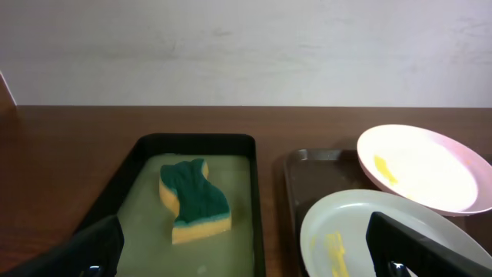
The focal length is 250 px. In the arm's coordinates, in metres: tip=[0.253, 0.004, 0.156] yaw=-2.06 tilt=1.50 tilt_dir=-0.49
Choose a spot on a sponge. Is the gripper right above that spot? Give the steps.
Sponge: pixel (194, 199)
Going straight down, the gripper lands: below the picture
Offset right in the picture: about -0.059 m
Offset up in the picture: about 0.157 m
Picture right, in the arm's axes = (cos(yaw), sin(yaw)) = (cos(-2.06), sin(-2.06)) = (-0.470, -0.883)
Picture up, in the arm's axes = (-sin(yaw), cos(yaw)) = (0.883, -0.470)
Move = offset right * picture right + offset up * picture up = -0.059 * (-0.470, -0.883) + 0.157 * (0.883, -0.470) = (0.166, -0.022) m
Goal = tip + move = (0.253, 0.004) + (0.166, -0.022) = (0.419, -0.018) m
Distance to move = sqrt(0.166^2 + (-0.022)^2) = 0.167 m
Lined up (within 0.02 m)? 0.167 >= 0.02, so no
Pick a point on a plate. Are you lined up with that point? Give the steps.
Plate: pixel (339, 215)
Going straight down, the gripper lands: below the picture
Offset right in the picture: about 0.123 m
Offset up in the picture: about 0.164 m
Picture right, in the arm's axes = (cos(yaw), sin(yaw)) = (cos(-2.06), sin(-2.06)) = (-0.470, -0.883)
Picture up, in the arm's axes = (-sin(yaw), cos(yaw)) = (0.883, -0.470)
Move = offset right * picture right + offset up * picture up = 0.123 * (-0.470, -0.883) + 0.164 * (0.883, -0.470) = (0.087, -0.186) m
Goal = tip + move = (0.253, 0.004) + (0.087, -0.186) = (0.340, -0.182) m
Distance to move = sqrt(0.087^2 + (-0.186)^2) = 0.205 m
Lined up (within 0.02 m)? 0.205 >= 0.02, so no
